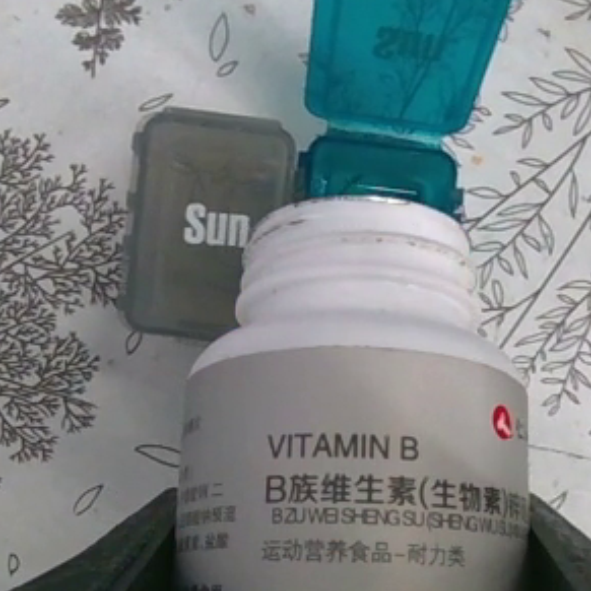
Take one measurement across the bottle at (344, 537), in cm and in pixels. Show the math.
Physical size ≈ 4.5 cm
Edges: (178, 533), (525, 543)
Size in the image = √((525 − 178)² + (543 − 533)²) = 347 px
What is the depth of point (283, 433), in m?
0.106
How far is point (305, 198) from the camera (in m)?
0.154
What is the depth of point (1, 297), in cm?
17.1
